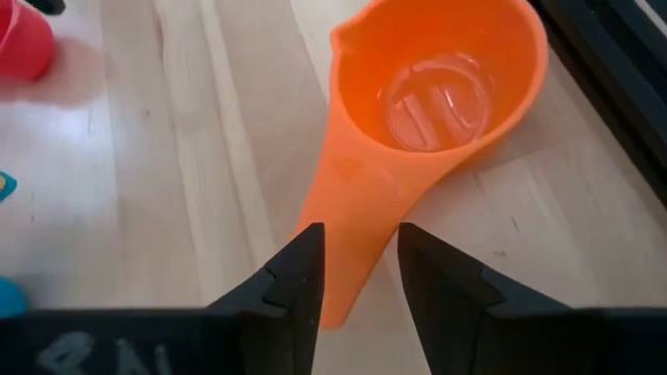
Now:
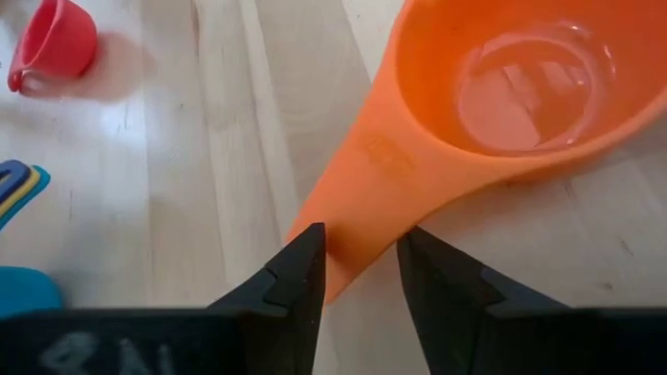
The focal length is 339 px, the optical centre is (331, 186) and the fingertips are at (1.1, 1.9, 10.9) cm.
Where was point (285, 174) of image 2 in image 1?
[249, 175]
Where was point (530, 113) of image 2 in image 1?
[444, 122]
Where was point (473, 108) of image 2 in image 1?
[402, 123]
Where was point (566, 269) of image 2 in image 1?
[475, 243]
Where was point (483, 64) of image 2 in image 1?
[402, 88]
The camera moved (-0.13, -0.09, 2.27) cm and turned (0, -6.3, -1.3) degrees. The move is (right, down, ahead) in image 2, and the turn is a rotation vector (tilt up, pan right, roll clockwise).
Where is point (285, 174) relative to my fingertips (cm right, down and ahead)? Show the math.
Same point in image 1: (249, 175)
Lens distortion: small
With the camera's turn undone = (249, 175) rotated by (0, 6.3, 1.3) degrees = (288, 174)
Disparity in x = 288 - 285 = 3 px, too small to triangulate
Depth ≈ 15.8 cm
Right of the camera = (x - centre x) · depth / focal length = (285 - 331) · 15.8 / 339 = -2.1 cm
Down from the camera = (y - centre y) · depth / focal length = (174 - 186) · 15.8 / 339 = -0.6 cm
From the fingertips = (right, down, depth) - fingertips = (-2.1, -0.6, 15.8) - (1.1, 1.9, 10.9) = (-3.2, -2.5, 4.9) cm
Between the fingers? no
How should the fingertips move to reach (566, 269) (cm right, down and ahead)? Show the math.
Same point in image 1: (475, 243)
Lens distortion: small
With the camera's turn undone = (475, 243) rotated by (0, 6.3, 1.3) degrees = (520, 250)
Disparity in x = 520 - 566 = -46 px
Pixels from centre = 520 - 331 = 189 px
Depth = (focal length · move right - pixels from centre · move ahead) / disparity = (339 · (-0.13) - 189 · 2.27) / (-46) = (-44.07 - 429.03) / (-46) = -473.1 / (-46) = 10.3 cm
Right of the camera = (x - centre x) · depth / focal length = (566 - 331) · 10.3 / 339 = 7.1 cm
Down from the camera = (y - centre y) · depth / focal length = (269 - 186) · 10.3 / 339 = 2.5 cm
From the fingertips = (right, down, depth) - fingertips = (7.1, 2.5, 10.3) - (1.1, 1.9, 10.9) = (6.0, 0.6, -0.6) cm
Between the fingers? no
